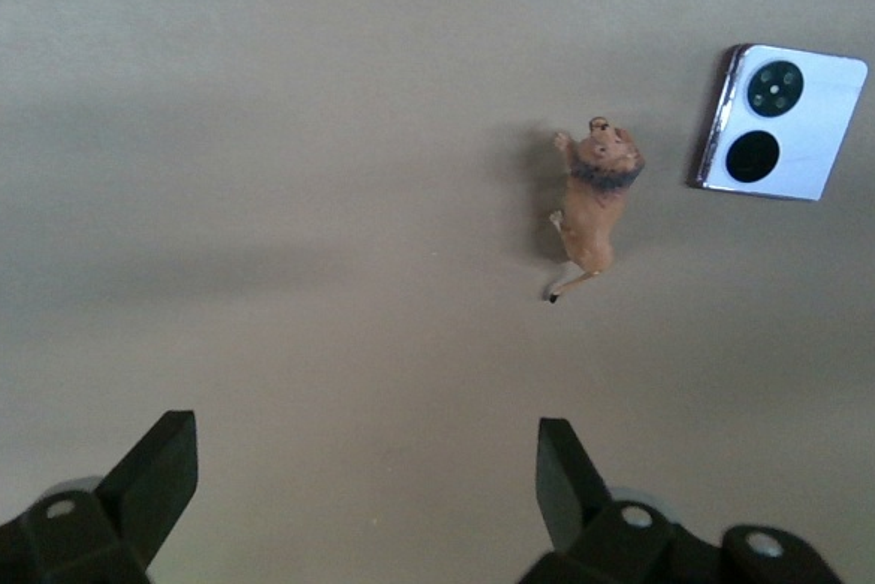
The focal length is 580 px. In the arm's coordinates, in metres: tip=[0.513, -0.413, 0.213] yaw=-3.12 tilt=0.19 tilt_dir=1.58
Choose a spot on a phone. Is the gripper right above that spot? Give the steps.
Phone: at (786, 101)
Going straight down, the gripper lands at: (388, 234)
Offset right in the picture ≈ 0.229 m
Offset up in the picture ≈ 0.082 m
Picture right, in the arm's axes = (cos(yaw), sin(yaw)) = (cos(-3.12), sin(-3.12)) = (-1.000, -0.022)
Picture up, in the arm's axes = (-sin(yaw), cos(yaw)) = (0.022, -1.000)
Move = offset right × picture right + offset up × picture up = 0.229 × (-1.000, -0.022) + 0.082 × (0.022, -1.000) = (-0.227, -0.087) m
Target = tip + move = (0.513, -0.413) + (-0.227, -0.087) = (0.286, -0.500) m
Distance to move = √((-0.227)² + (-0.087)²) = 0.243 m
Lined up (within 0.02 m)? 0.243 ≥ 0.02, so no
